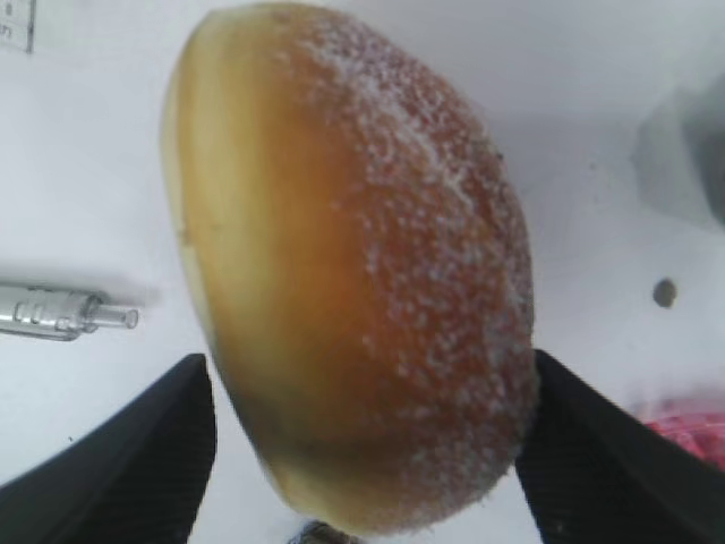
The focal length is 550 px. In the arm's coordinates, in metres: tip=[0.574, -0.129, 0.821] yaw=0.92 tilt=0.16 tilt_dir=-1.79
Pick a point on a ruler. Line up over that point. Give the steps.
Ruler: pixel (18, 31)
Going straight down, the gripper lands at: (359, 367)
Offset right in the image ≈ -0.089 m
Offset up in the image ≈ 0.062 m
Image right, in the arm's axes = (cos(yaw), sin(yaw)) = (cos(0.92), sin(0.92)) = (0.606, 0.796)
Image up, in the arm's axes = (-sin(yaw), cos(yaw)) = (-0.796, 0.606)
Move = offset right · image right + offset up · image up = -0.089 · (0.606, 0.796) + 0.062 · (-0.796, 0.606) = (-0.103, -0.033) m
New position = tip + move = (0.574, -0.129) + (-0.103, -0.033) = (0.471, -0.162) m
Distance to move = √((-0.103)² + (-0.033)²) = 0.108 m
Lined up before moving (within 0.02 m)? 0.108 ≥ 0.02, so no
